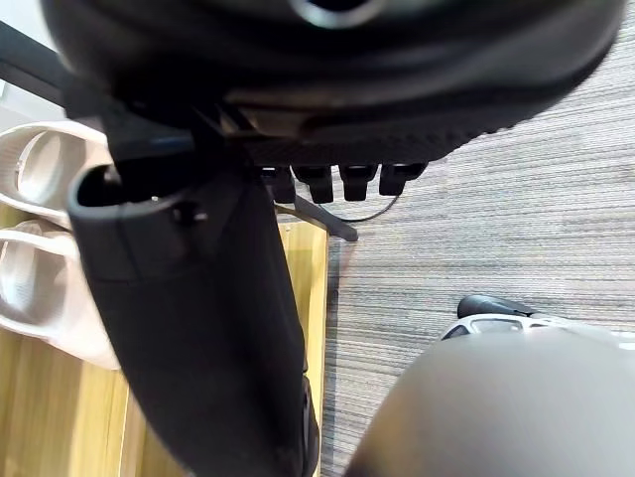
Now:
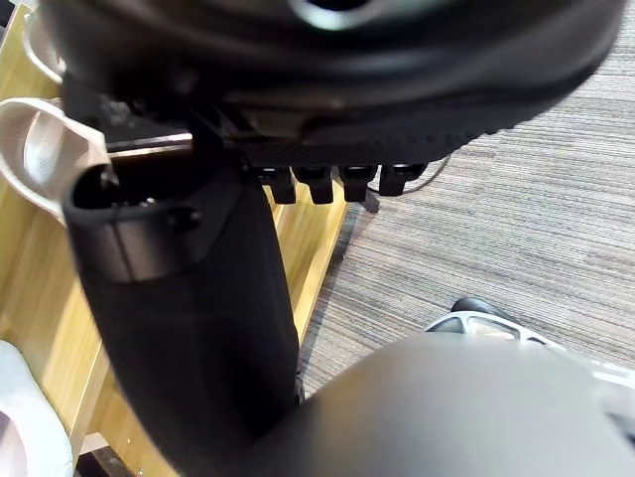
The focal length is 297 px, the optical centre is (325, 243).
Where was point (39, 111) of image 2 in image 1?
[7, 240]
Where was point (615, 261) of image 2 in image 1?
[589, 223]
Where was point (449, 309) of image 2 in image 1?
[455, 312]
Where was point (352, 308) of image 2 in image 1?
[362, 339]
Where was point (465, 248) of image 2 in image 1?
[450, 250]
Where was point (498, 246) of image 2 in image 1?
[479, 240]
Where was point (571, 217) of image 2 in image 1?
[534, 195]
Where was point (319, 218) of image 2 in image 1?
[305, 261]
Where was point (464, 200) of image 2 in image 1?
[433, 206]
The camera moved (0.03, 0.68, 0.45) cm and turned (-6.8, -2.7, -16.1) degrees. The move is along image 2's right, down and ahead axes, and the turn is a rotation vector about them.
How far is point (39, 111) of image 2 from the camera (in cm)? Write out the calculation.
Match in image 1: (7, 240)
Lens distortion: too large to triangulate
Depth ≈ 22.8 cm
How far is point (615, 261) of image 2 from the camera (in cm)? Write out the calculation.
Match in image 1: (589, 223)
Lens distortion: small
With the camera's turn undone = (589, 223) rotated by (6.8, 2.7, 16.1) degrees = (615, 266)
Disparity in y = 266 - 261 = 5 px, too small to triangulate
Depth ≈ 45.0 cm
